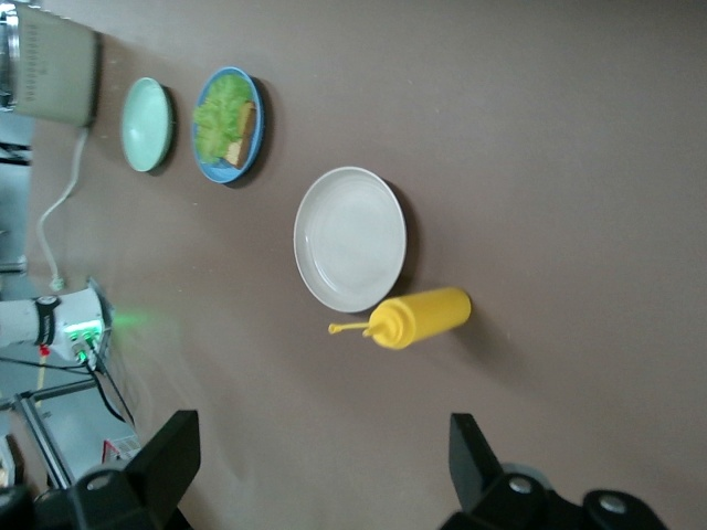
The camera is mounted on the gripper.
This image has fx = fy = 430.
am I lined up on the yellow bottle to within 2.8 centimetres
no
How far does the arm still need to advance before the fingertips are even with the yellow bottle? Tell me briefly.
The yellow bottle is 23.2 centimetres ahead.
